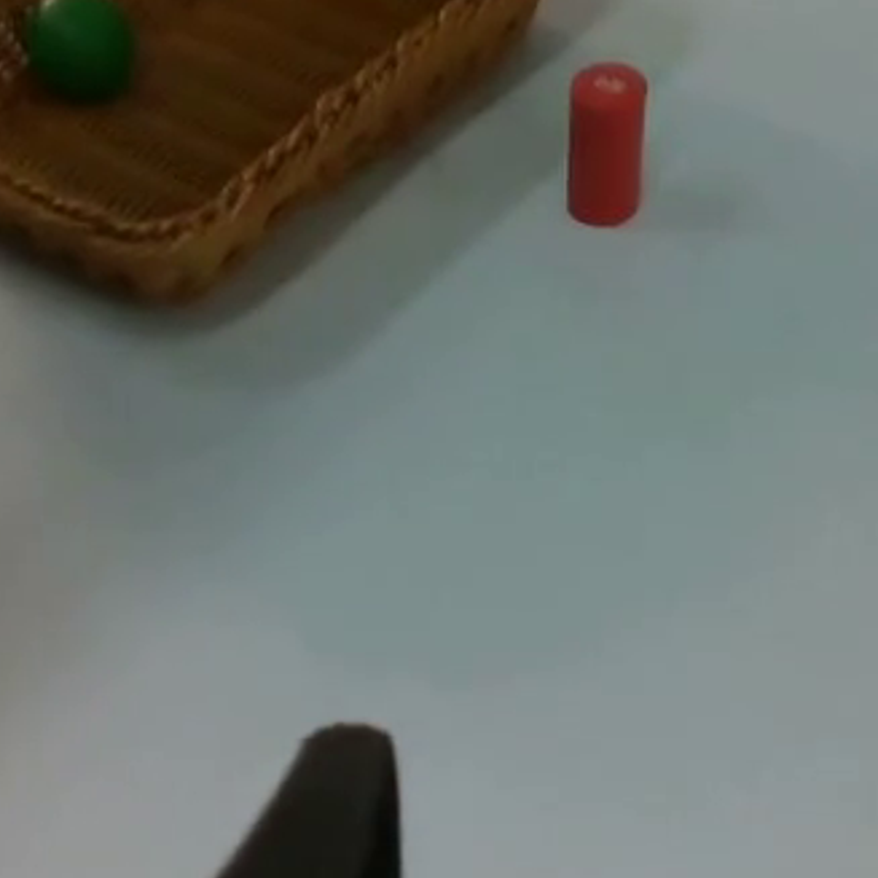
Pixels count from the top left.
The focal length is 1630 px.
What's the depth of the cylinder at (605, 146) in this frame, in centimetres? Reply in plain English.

The camera's distance to the cylinder at (605, 146) comes out to 62.4cm.

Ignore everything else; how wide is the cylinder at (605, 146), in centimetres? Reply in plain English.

The cylinder at (605, 146) is roughly 2.9cm across.

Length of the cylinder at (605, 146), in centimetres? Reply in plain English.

The span of the cylinder at (605, 146) along its longest direction is 6.7cm.

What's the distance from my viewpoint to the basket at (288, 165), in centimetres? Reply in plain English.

The camera is separated from the basket at (288, 165) by 59.4cm.

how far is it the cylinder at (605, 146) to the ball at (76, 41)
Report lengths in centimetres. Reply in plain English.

The actual distance between the cylinder at (605, 146) and the ball at (76, 41) is close to 22.5cm.

